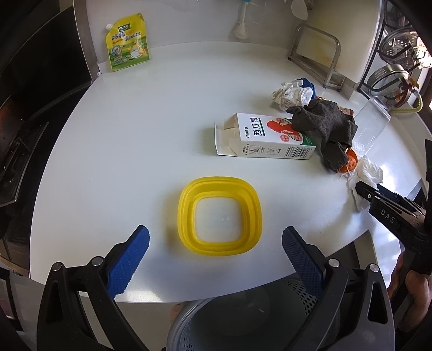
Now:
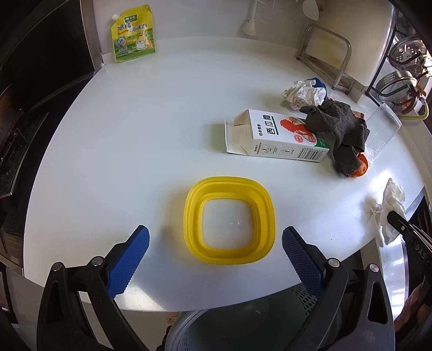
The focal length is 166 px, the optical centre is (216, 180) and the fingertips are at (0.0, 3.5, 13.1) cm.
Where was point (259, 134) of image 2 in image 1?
[246, 136]
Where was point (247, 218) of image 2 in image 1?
[237, 214]
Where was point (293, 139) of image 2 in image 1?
[279, 139]
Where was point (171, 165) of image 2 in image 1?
[167, 168]
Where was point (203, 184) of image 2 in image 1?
[195, 184]
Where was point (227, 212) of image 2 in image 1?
[218, 209]
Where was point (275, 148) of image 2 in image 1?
[262, 148]
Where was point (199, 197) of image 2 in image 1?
[191, 196]
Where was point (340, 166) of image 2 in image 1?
[328, 162]
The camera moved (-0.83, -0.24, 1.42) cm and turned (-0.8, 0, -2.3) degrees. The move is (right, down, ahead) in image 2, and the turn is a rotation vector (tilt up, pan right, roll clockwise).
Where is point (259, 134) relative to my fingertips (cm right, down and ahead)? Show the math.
Same point in image 1: (246, 136)
Lens distortion: small
With the camera's turn undone = (246, 136) rotated by (0.8, 0, 2.3) degrees = (248, 135)
Disparity in x = 248 − 259 = -11 px
Pixels from centre = 248 − 216 = 32 px
Depth = (focal length × move right − pixels from centre × move ahead) / disparity = (166 × (-0.83) − 32 × 1.42) / (-11) = (-137.78 − 45.44) / (-11) = -183.22 / (-11) = 16.7 cm
Right of the camera ≈ 4.6 cm
Down from the camera ≈ -4.9 cm
From the fingertips = (right, down, depth) − fingertips = (4.6, -4.9, 16.7) − (0.0, 3.5, 13.1) = (4.6, -8.4, 3.6) cm
Would closing now pinch that exact spot? no
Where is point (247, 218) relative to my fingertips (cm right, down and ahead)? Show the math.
Same point in image 1: (237, 214)
Lens distortion: small
With the camera's turn undone = (237, 214) rotated by (0.8, 0, 2.3) degrees = (236, 212)
Disparity in x = 236 − 247 = -11 px
Pixels from centre = 236 − 216 = 20 px
Depth = (focal length × move right − pixels from centre × move ahead) / disparity = (166 × (-0.83) − 20 × 1.42) / (-11) = (-137.78 − 28.4) / (-11) = -166.18 / (-11) = 15.1 cm
Right of the camera ≈ 3.0 cm
Down from the camera ≈ 3.6 cm
From the fingertips = (right, down, depth) − fingertips = (3.0, 3.6, 15.1) − (0.0, 3.5, 13.1) = (3.0, 0.1, 2.0) cm
Would closing now pinch that exact spot? no
